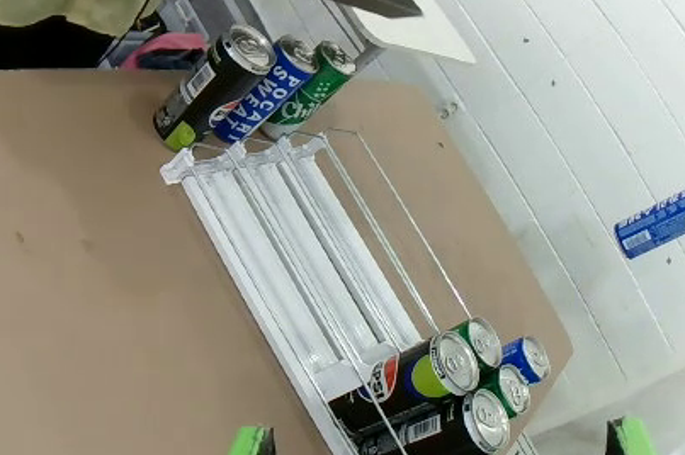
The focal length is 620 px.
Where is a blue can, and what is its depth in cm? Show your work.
Position in the image: (294, 67)
Opposite edges: (233, 142), (304, 44)
Size in the image = √((304 − 233)² + (142 − 44)²) = 121 px
True size ≈ 12.5 cm
Distance from the camera = focal length × true size ÷ size in the image = 620 × 12.5 ÷ 121 = 64.0 cm
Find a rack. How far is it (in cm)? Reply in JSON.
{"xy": [328, 313], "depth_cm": 63.1}
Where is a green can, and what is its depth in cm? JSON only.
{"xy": [337, 67], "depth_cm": 64.8}
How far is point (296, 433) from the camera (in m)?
0.536
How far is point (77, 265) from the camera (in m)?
0.456
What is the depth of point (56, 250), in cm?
44.8
